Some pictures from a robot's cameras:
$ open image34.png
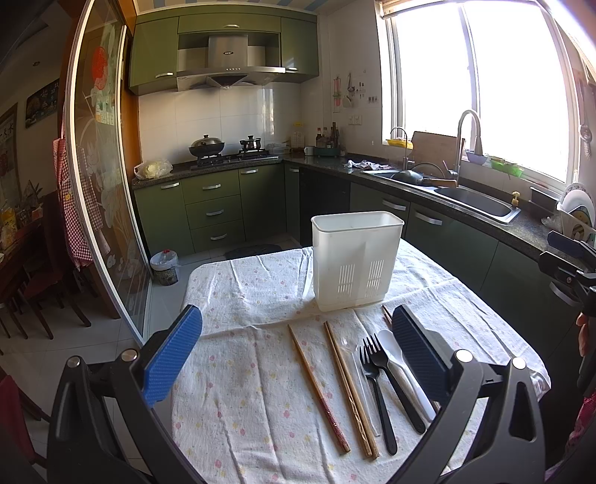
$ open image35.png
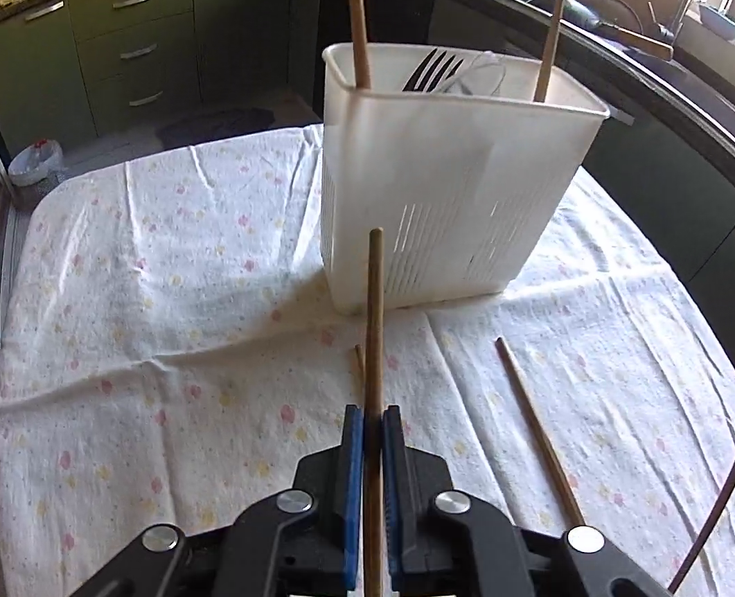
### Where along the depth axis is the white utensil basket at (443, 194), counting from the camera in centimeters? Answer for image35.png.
20.9

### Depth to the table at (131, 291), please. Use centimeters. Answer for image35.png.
27.2

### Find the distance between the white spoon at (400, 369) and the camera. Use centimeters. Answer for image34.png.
27.3

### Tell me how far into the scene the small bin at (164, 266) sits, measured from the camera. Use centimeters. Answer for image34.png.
156.3

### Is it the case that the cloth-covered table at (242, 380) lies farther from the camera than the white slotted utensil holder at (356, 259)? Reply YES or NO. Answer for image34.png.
NO

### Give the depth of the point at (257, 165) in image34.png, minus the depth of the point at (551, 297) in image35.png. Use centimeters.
151.5

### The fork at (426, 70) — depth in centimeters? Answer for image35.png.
20.6

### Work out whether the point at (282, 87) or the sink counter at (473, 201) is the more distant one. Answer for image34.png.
point at (282, 87)

